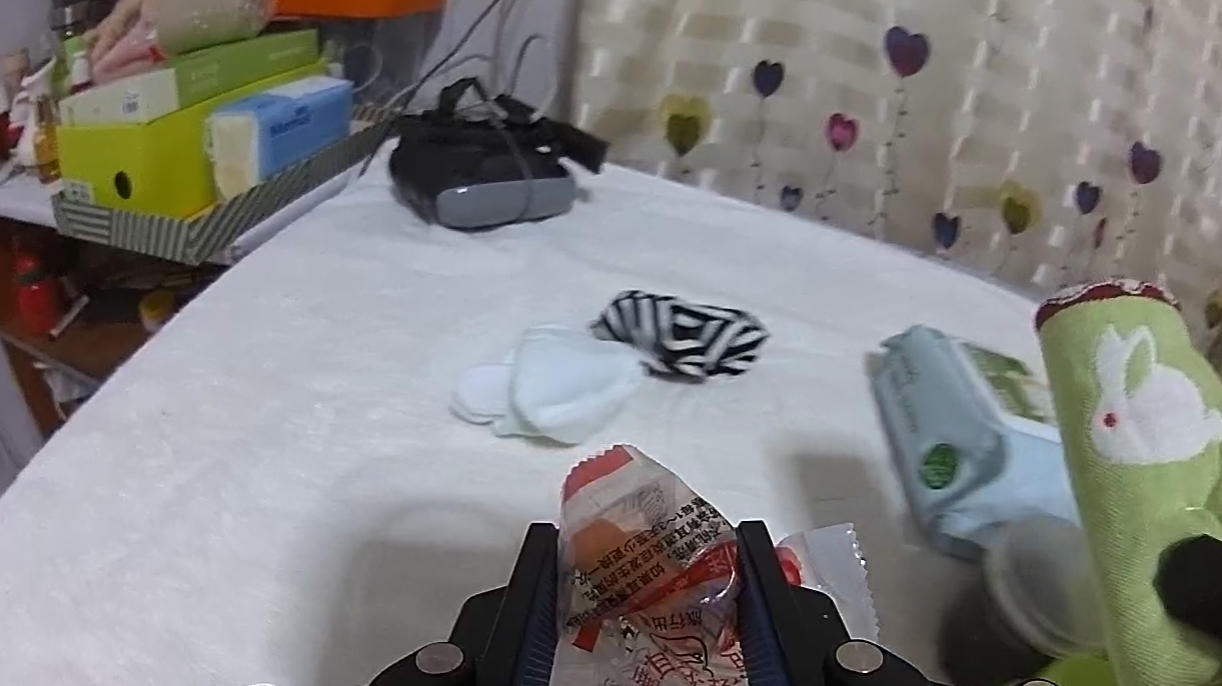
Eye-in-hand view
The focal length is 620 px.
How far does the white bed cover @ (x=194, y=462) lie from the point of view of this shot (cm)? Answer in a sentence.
From where the picture was taken, the white bed cover @ (x=194, y=462) is about 22.4 cm away.
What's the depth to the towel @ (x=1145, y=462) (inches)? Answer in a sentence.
The range from the camera to the towel @ (x=1145, y=462) is 4.1 in.
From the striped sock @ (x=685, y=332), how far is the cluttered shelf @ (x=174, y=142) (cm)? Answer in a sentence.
A straight line from the striped sock @ (x=685, y=332) to the cluttered shelf @ (x=174, y=142) would be 42.6 cm long.
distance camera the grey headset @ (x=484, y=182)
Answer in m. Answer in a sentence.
Relative to the camera, the grey headset @ (x=484, y=182) sits at a depth of 0.417 m.
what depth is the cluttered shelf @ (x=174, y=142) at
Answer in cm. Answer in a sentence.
From the lens, the cluttered shelf @ (x=174, y=142) is about 35.8 cm away.
